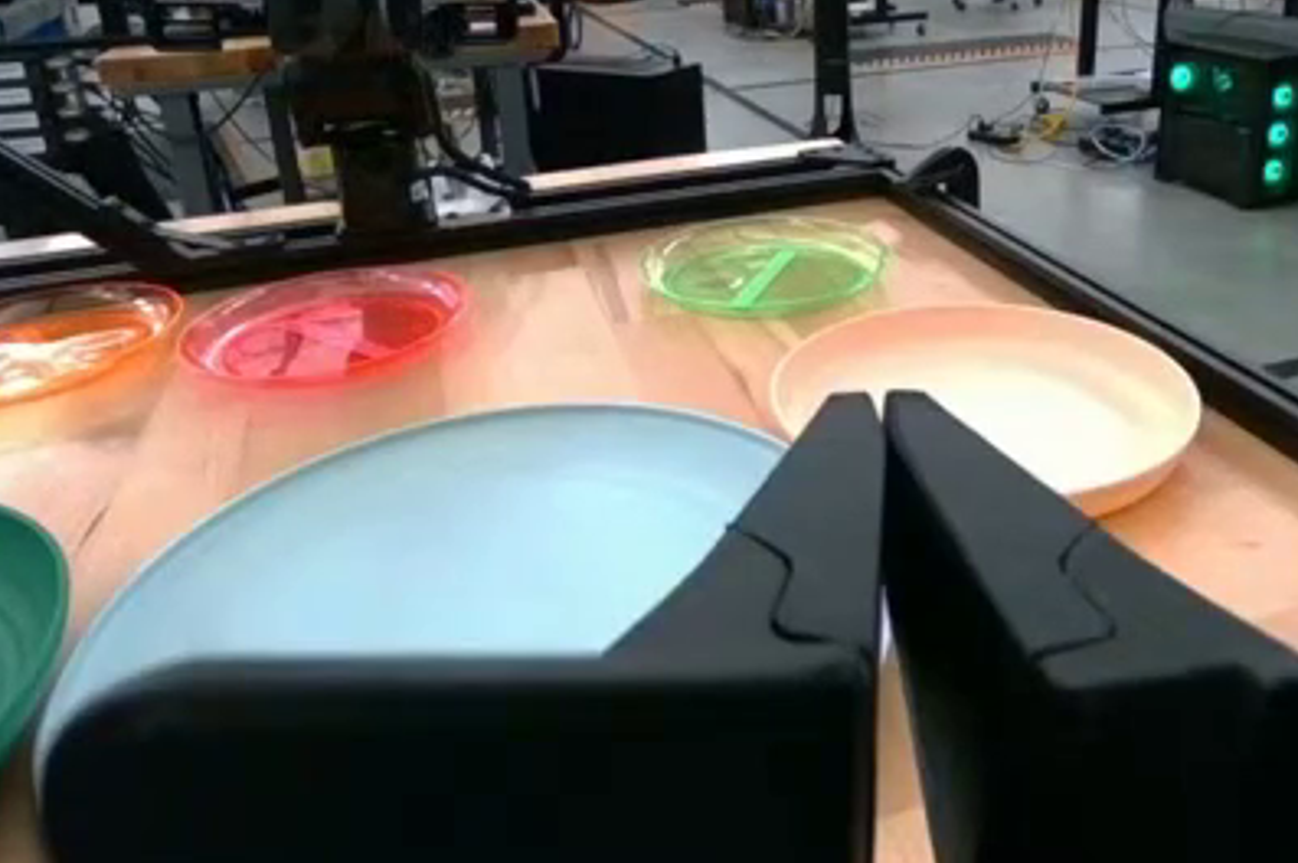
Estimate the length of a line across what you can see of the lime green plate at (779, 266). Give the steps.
Actual span: about 15.4 cm
Edges: (645, 266), (881, 266)
Apparent span = 881 - 645 = 236 px
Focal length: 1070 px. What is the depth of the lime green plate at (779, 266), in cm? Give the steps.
Depth = focal length * actual span / apparent span = 1070 * 15.4 / 236 = 69.8 cm
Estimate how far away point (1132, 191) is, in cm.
355.2
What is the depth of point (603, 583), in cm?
37.3
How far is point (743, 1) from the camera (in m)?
5.289
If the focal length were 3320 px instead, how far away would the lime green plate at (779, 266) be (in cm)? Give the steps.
Depth = focal length * actual span / apparent span = 3320 * 15.4 / 236 = 216.6 cm
